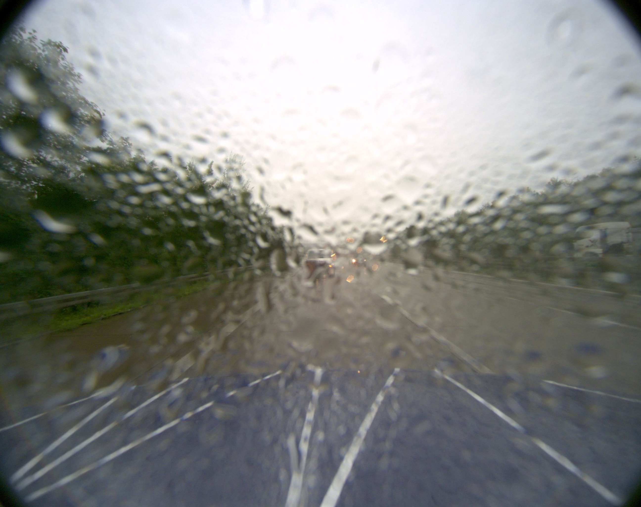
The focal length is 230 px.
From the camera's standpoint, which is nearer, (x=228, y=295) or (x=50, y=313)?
(x=50, y=313)

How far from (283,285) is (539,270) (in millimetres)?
13770

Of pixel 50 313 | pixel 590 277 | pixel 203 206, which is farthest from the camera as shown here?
pixel 203 206

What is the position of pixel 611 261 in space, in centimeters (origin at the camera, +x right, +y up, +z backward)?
(1109, -20, -862)

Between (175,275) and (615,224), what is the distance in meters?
33.1

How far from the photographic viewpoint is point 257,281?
14.4 m

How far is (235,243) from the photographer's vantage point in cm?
2923

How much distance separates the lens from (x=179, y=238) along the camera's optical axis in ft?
53.4

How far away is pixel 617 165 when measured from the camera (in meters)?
29.0

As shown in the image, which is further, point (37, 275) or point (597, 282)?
point (597, 282)

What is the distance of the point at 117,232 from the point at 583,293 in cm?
1948

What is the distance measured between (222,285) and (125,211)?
20.9ft

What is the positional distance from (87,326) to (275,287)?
7.14 m

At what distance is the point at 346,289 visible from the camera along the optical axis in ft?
32.1

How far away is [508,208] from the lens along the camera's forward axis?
48.0m

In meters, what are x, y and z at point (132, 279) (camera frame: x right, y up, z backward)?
(-9.18, -1.15, -10.90)

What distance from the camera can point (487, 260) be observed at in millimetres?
15404

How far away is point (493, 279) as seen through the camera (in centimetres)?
1141

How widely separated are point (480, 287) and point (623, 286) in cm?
432

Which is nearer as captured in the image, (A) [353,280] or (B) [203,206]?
(A) [353,280]

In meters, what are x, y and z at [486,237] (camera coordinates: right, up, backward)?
(36.47, 4.19, -49.76)

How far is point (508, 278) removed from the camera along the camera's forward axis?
1157 centimetres

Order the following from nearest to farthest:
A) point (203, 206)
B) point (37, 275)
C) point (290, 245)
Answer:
point (37, 275) < point (203, 206) < point (290, 245)
